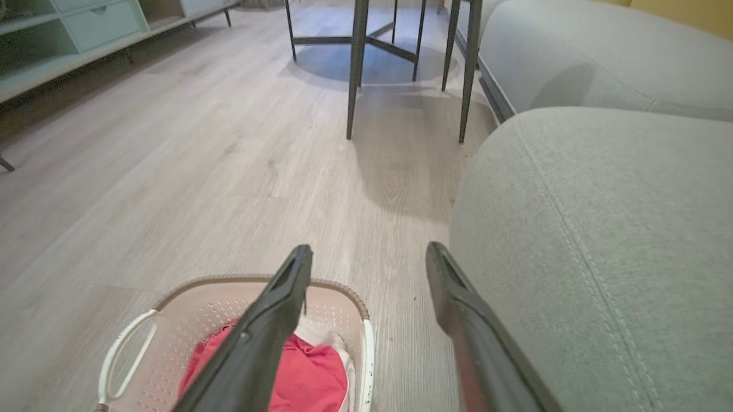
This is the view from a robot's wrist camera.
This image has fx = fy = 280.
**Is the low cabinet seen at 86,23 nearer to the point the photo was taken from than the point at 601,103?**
No

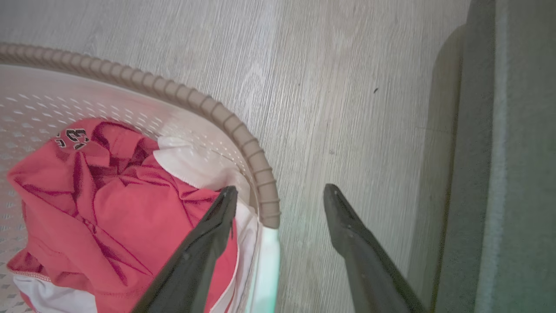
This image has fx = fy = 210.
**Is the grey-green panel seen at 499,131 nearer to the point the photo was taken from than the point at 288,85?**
Yes

